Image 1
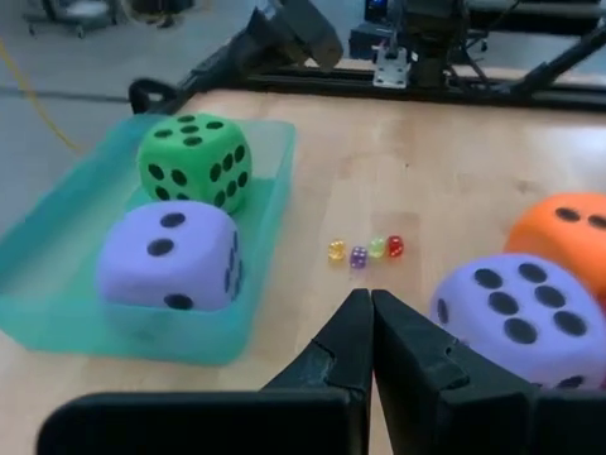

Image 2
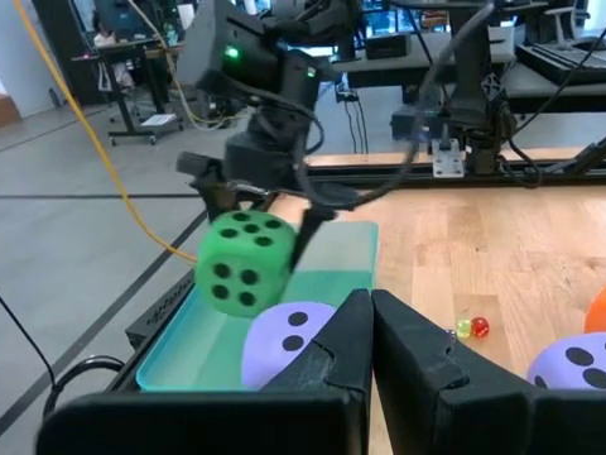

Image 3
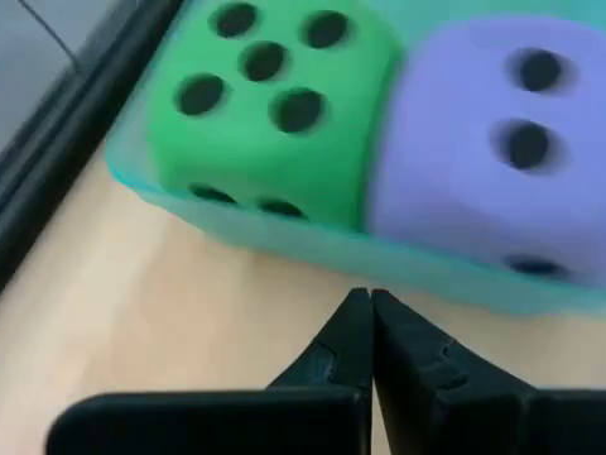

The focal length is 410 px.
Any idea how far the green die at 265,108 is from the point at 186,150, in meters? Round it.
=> 0.03 m
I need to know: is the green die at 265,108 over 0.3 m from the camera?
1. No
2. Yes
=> 1.
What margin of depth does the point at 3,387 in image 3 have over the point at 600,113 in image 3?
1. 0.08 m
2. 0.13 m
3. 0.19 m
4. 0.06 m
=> 1.
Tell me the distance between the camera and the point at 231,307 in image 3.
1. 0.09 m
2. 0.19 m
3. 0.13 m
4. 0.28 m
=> 2.
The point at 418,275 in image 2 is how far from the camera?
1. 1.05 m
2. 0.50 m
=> 2.
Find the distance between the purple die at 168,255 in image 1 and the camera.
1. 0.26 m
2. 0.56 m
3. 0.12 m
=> 1.
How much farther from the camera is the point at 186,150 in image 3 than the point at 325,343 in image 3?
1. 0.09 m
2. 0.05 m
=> 2.
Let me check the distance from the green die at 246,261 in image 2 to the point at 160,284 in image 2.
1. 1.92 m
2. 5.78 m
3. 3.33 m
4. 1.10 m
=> 1.
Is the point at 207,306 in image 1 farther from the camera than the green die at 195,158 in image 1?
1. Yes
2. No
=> 2.
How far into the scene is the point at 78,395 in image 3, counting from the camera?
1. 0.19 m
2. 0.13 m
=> 1.
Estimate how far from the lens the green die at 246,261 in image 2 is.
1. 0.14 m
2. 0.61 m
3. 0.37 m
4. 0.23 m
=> 3.
